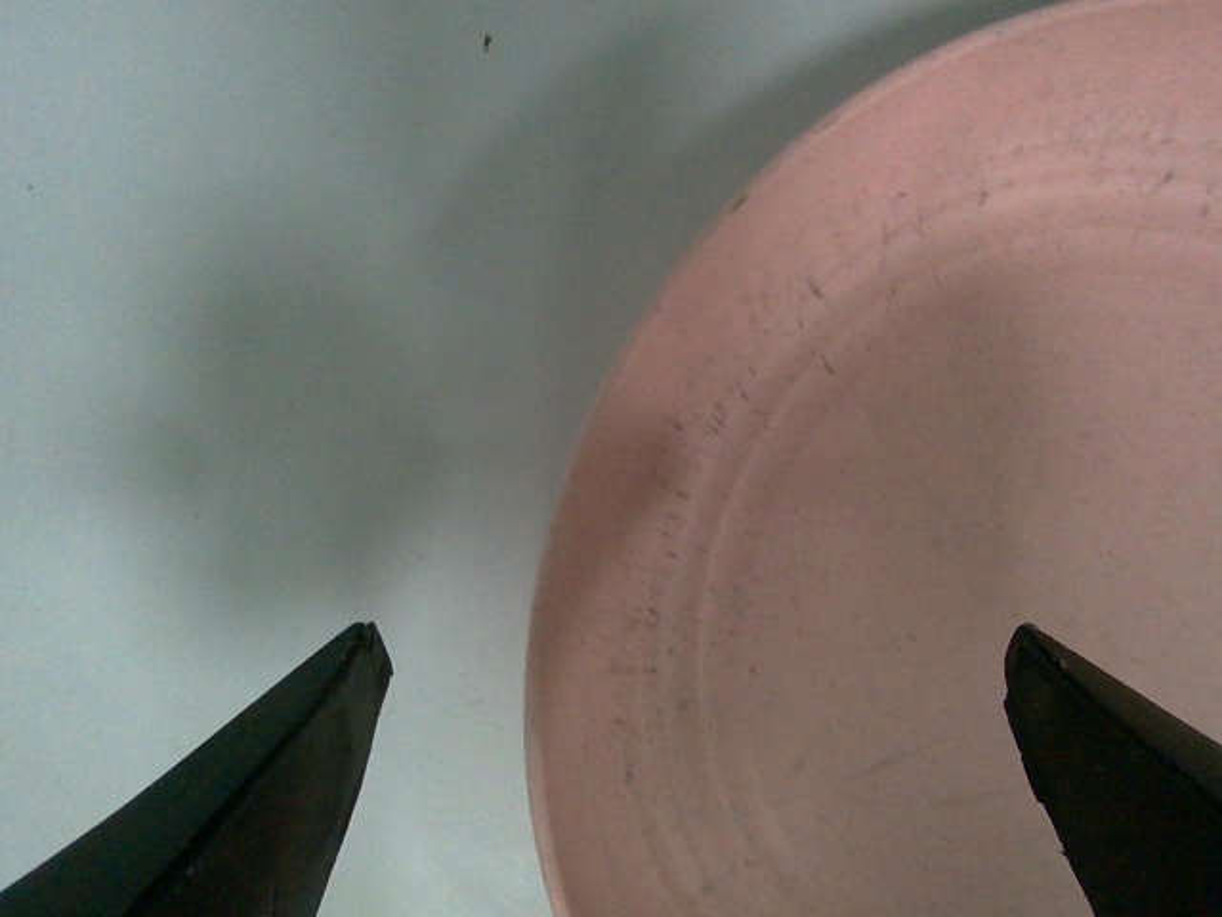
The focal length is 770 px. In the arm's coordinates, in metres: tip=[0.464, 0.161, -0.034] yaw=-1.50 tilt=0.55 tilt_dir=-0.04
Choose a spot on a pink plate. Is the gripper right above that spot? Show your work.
Pink plate: pixel (905, 421)
Going straight down, the gripper lands at: (644, 592)
Error right in the picture ≈ 0.052 m
Error up in the picture ≈ 0.032 m
Picture right, in the arm's axes = (cos(yaw), sin(yaw)) = (cos(-1.50), sin(-1.50)) = (0.071, -0.997)
Picture up, in the arm's axes = (-sin(yaw), cos(yaw)) = (0.997, 0.071)
Move = error right × picture right + error up × picture up = 0.052 × (0.071, -0.997) + 0.032 × (0.997, 0.071) = (0.036, -0.050) m
Goal = tip + move = (0.464, 0.161) + (0.036, -0.050) = (0.500, 0.111) m
Distance to move = √(0.036² + (-0.050)²) = 0.062 m
Lined up (within 0.02 m)? 0.062 ≥ 0.02, so no
